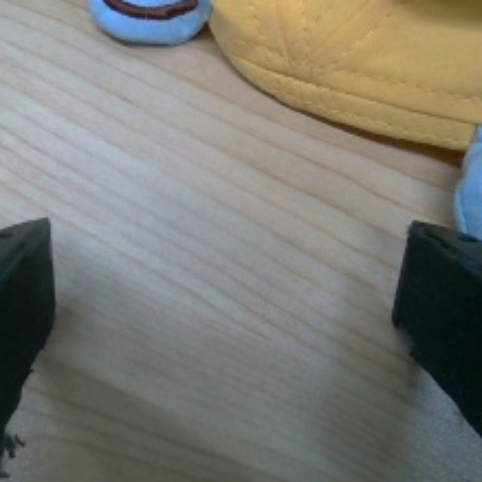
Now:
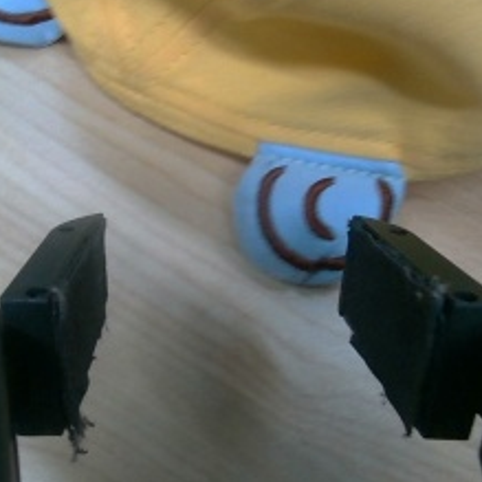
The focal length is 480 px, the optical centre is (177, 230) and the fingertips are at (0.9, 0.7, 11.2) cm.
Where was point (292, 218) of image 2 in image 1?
out of view
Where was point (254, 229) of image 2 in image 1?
out of view
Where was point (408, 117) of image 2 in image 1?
out of view
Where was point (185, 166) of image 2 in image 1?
[368, 166]
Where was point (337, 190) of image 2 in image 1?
out of view
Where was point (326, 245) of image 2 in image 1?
out of view
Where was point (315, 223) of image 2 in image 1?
out of view
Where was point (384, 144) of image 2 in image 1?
out of view
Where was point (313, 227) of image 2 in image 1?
out of view
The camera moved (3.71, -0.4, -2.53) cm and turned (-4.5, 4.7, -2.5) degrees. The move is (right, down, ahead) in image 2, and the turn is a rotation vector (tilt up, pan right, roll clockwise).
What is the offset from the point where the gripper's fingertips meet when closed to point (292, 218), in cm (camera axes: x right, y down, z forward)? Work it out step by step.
In image 1: out of view, so can't triangulate
Depth by eye ≈ 12.6 cm
Right of the camera = (x - centre x) × depth / focal length = (292 - 177) × 12.6 / 480 = 3.0 cm
Down from the camera = (y - centre y) × depth / focal length = (218 - 230) × 12.6 / 480 = -0.3 cm
Offset = (right, down, depth) - fingertips = (3.0, -0.3, 12.6) - (0.9, 0.7, 11.2) = (2.1, -1.0, 1.4) cm
Would closing now pinch that exact spot? no
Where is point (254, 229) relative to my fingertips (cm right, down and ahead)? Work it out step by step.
In image 1: out of view, so can't triangulate
Depth by eye ≈ 12.8 cm
Right of the camera = (x - centre x) × depth / focal length = (254 - 177) × 12.8 / 480 = 2.1 cm
Down from the camera = (y - centre y) × depth / focal length = (229 - 230) × 12.8 / 480 = 0.0 cm
Offset = (right, down, depth) - fingertips = (2.1, 0.0, 12.8) - (0.9, 0.7, 11.2) = (1.2, -0.7, 1.6) cm
Would closing now pinch that exact spot? no
